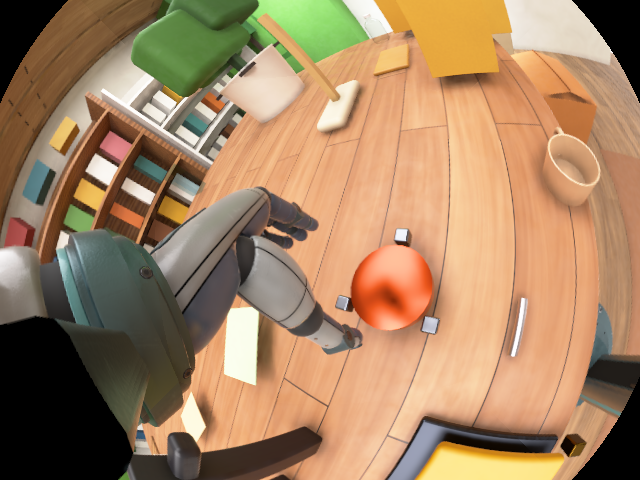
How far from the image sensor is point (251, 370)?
0.332 metres

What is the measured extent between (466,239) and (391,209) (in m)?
0.142

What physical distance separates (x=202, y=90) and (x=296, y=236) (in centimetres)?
292.7

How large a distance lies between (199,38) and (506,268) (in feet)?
4.185

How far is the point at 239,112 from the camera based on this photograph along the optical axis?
207.5cm

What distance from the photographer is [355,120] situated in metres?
0.527

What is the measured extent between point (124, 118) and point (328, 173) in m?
2.011

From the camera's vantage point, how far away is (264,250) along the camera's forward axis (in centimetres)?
8.3

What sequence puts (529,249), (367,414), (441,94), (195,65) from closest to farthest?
(529,249) < (367,414) < (441,94) < (195,65)

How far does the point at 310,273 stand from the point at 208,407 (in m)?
0.546

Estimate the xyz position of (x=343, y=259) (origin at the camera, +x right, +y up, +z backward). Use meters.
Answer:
(0.042, -0.035, -0.374)

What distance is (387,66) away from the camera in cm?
53.7

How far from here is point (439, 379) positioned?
7.93 inches

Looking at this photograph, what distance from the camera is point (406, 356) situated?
0.243 meters

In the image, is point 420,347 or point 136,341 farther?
point 420,347

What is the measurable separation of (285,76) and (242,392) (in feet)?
4.163

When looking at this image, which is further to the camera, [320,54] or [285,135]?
[320,54]

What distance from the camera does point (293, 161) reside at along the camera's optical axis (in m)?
0.626

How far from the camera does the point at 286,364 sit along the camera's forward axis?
0.350m

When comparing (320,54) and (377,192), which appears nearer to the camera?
(377,192)

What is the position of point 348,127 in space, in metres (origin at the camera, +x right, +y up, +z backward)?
(0.081, 0.318, -0.531)

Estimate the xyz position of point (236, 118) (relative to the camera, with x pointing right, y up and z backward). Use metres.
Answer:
(-0.967, 1.407, -2.014)

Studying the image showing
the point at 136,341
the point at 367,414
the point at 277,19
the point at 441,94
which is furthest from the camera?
the point at 277,19
